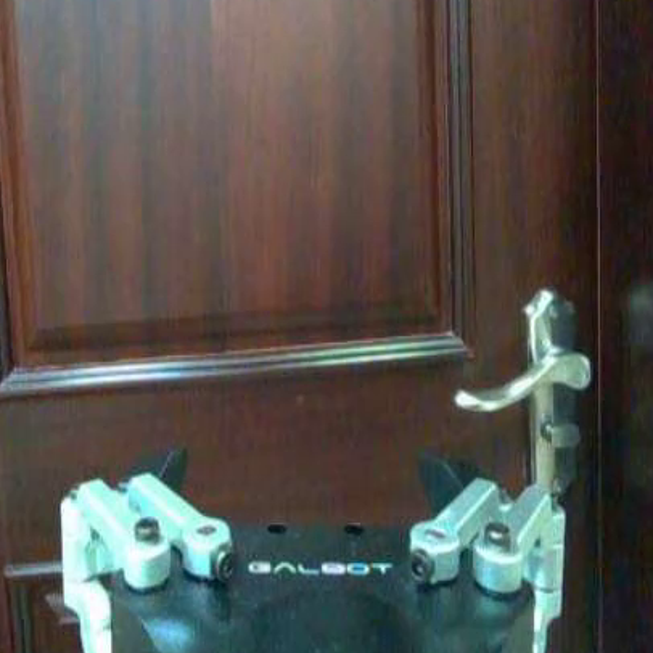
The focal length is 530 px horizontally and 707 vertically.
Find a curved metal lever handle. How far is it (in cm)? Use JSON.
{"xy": [568, 369], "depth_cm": 43.0}
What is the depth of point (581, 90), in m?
0.467
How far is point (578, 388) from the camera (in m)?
0.431
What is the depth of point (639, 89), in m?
0.412
